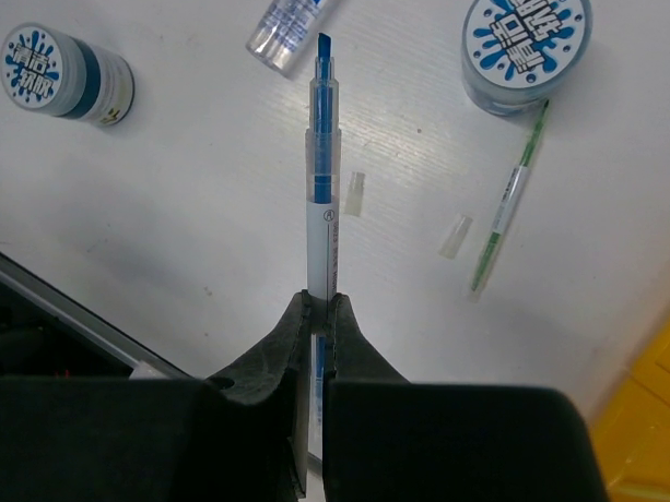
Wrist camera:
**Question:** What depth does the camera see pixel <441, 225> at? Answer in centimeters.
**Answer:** 31.3

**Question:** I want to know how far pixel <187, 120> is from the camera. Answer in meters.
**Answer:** 0.362

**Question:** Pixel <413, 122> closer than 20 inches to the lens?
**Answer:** yes

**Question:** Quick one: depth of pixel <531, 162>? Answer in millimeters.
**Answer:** 290

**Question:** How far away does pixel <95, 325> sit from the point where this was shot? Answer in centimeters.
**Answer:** 41.9

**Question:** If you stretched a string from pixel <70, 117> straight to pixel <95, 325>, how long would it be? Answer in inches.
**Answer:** 7.8

